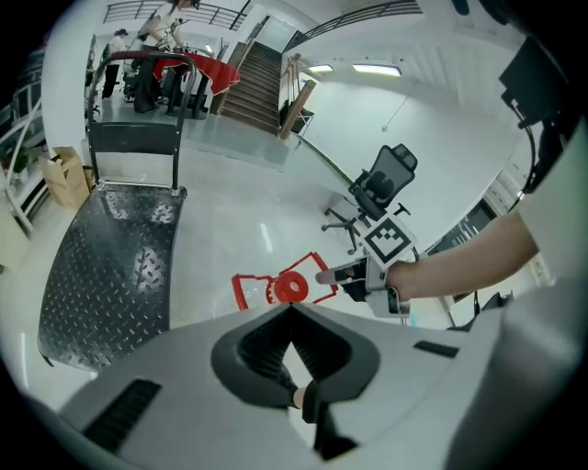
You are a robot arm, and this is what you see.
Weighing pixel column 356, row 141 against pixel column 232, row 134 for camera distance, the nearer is pixel column 232, row 134.
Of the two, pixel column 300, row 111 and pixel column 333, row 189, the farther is pixel column 300, row 111.
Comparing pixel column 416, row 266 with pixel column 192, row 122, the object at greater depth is pixel column 192, row 122.
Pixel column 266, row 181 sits 1.22 meters from the camera.
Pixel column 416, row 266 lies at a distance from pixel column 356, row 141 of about 3.28 meters.
